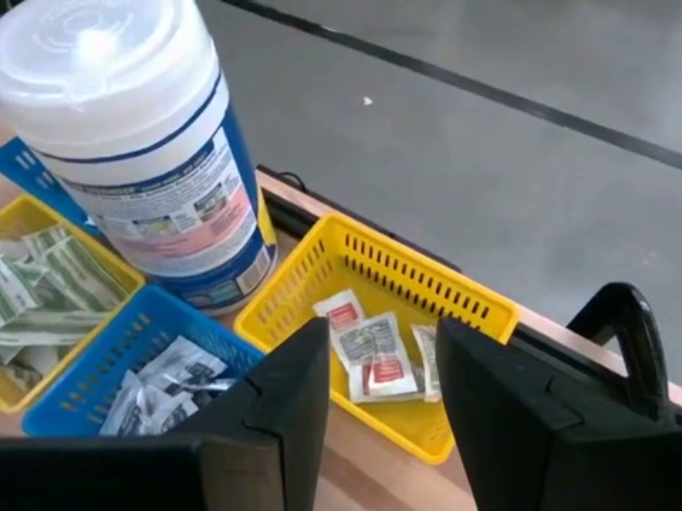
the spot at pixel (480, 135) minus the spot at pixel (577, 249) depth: 27.7 centimeters
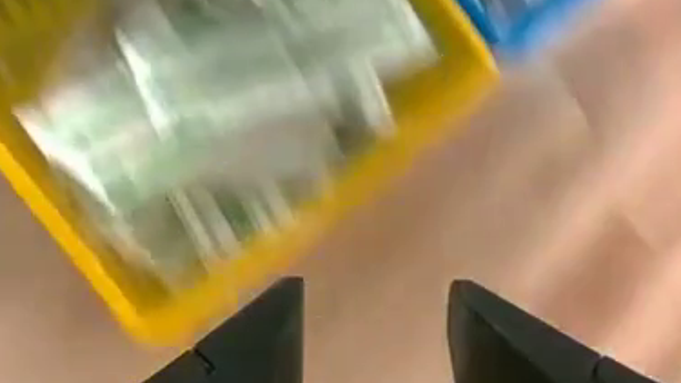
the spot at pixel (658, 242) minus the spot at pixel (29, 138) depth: 14.5 centimeters
